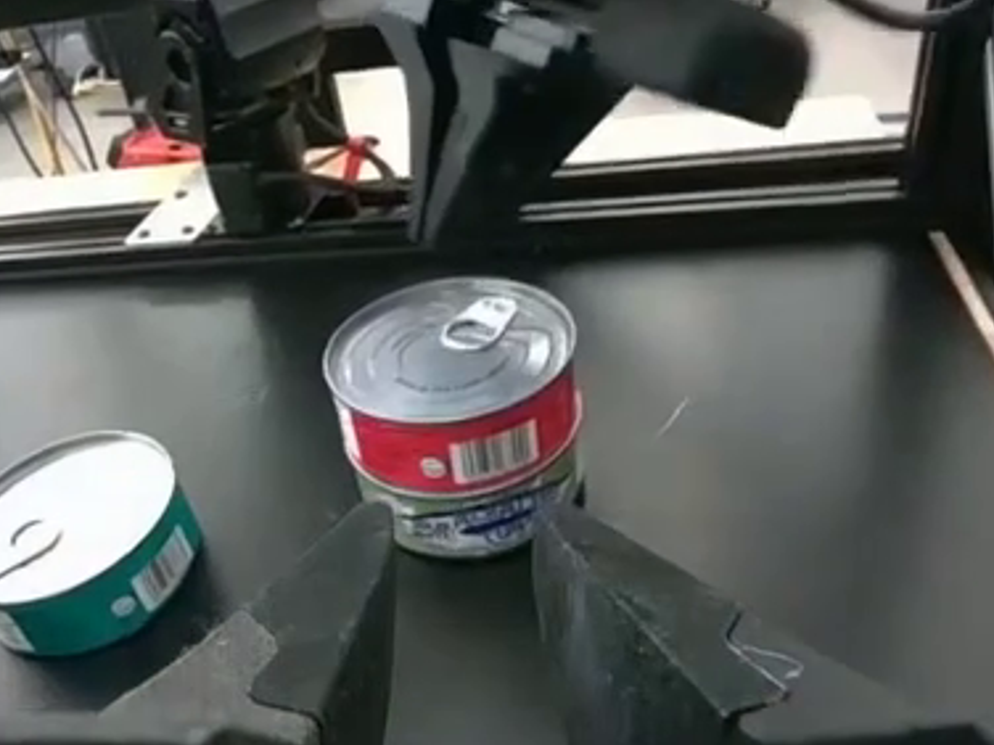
How wide must the gripper open to fit around the silver-topped can seen at (448, 363)? In centimetres, please.
Around 8 centimeters across.

Estimate the true distance between the teal-labelled silver-topped tin seen at (72, 540) and the silver-topped can seen at (448, 363). In centimetres, please.
It comes to 15 centimeters.

